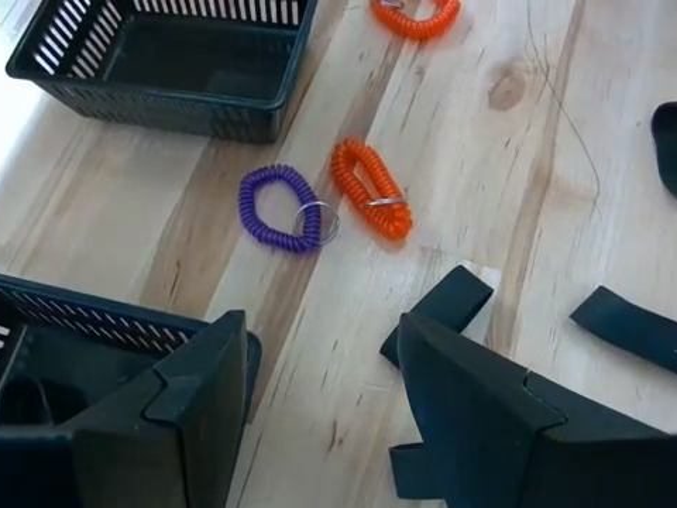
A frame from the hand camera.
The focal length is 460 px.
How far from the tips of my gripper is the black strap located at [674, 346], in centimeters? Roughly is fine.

about 17 centimeters

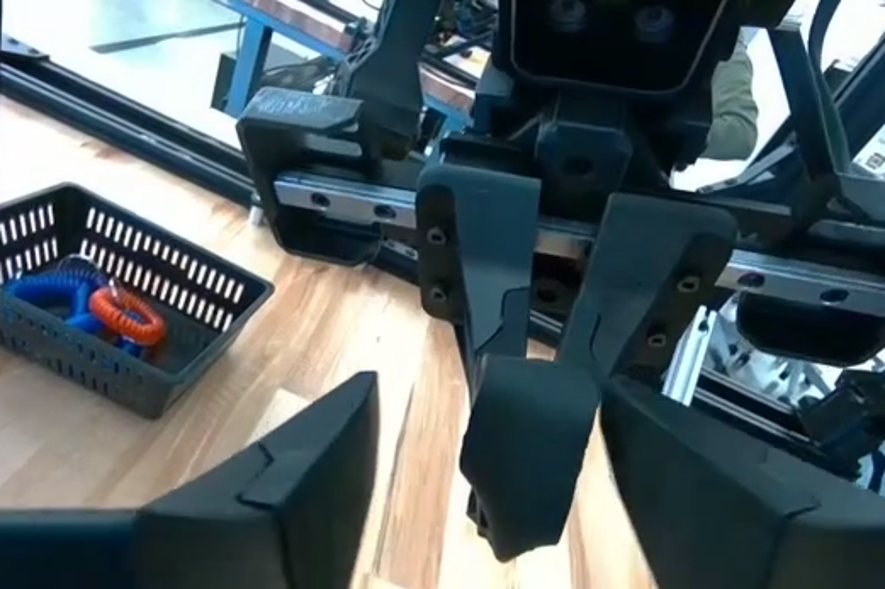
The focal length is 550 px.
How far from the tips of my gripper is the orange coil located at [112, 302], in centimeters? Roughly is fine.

about 31 centimeters

